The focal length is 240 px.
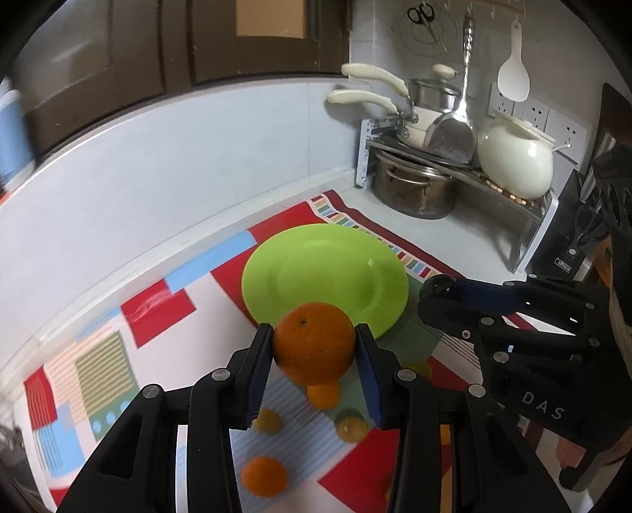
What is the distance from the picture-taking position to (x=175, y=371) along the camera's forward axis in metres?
0.233

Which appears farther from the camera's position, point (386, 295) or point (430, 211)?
point (430, 211)

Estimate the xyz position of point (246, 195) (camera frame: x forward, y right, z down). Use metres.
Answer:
(0.375, -0.110, -0.118)

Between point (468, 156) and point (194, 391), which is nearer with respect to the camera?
point (194, 391)

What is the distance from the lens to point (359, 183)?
0.517m

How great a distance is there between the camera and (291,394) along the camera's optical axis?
0.226 m

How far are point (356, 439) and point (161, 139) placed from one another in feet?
1.289

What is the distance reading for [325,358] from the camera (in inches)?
3.72

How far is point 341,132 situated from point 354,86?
10.8 centimetres

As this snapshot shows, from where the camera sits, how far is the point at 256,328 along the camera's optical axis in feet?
0.928

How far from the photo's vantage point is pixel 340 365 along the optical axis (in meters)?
0.097

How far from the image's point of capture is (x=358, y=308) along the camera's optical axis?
297mm

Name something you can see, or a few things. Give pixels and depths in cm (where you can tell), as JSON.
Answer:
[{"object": "rack", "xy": [529, 221]}, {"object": "worktop", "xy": [466, 237], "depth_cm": 41.9}, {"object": "cream jar", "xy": [514, 162]}, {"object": "orange", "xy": [314, 342], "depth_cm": 9.7}, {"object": "plate", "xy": [316, 272], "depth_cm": 34.2}, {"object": "steel pot", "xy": [415, 190], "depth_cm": 41.3}]

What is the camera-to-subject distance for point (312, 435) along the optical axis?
7.64 inches

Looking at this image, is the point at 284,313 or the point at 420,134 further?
the point at 420,134

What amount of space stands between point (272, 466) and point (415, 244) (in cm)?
38.7

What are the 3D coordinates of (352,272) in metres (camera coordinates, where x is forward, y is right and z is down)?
(0.341, 0.055, 0.007)

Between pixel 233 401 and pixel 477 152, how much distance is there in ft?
1.604
